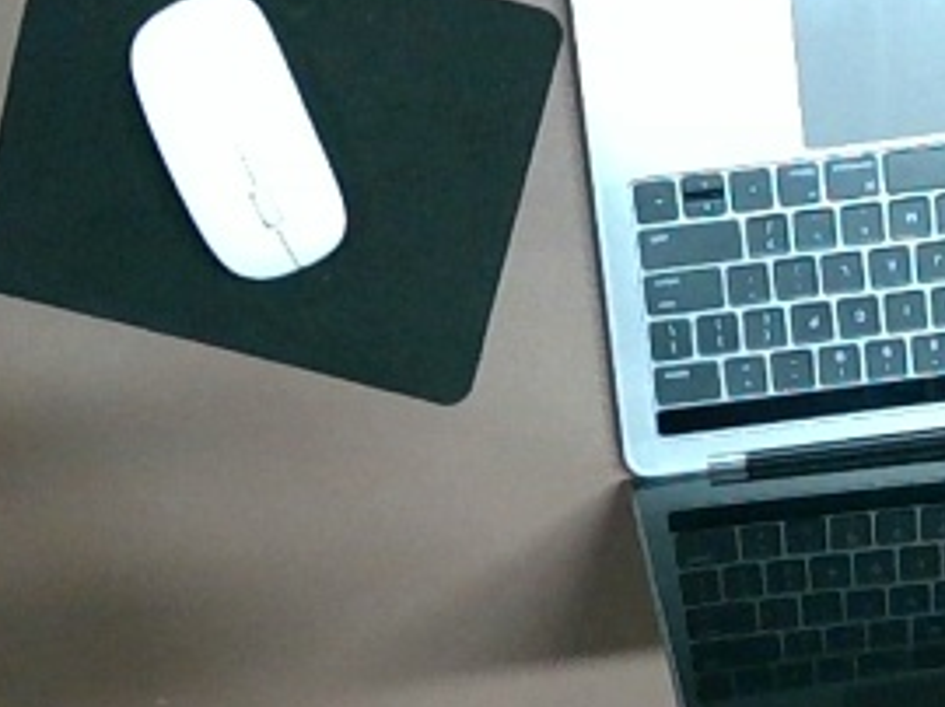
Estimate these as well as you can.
An instruction says 'move ___ from the white mouse at (243, 131) to reach the black mousepad at (435, 176)' in the camera's view. Which word would make it wrong, left or right?
A: left
B: right
Answer:
A
Would pushing the white mouse at (243, 131) to the left, as seen from the camera, move it toward the black mousepad at (435, 176)?
A: yes
B: no
Answer:
B
Which would be harder to squeeze onto a nearly full shelf, the black mousepad at (435, 176) or the white mouse at (243, 131)?
A: the black mousepad
B: the white mouse
Answer:
A
Which of the white mouse at (243, 131) or the black mousepad at (435, 176) could be photographed in full against the smaller backdrop?
A: the white mouse
B: the black mousepad
Answer:
A
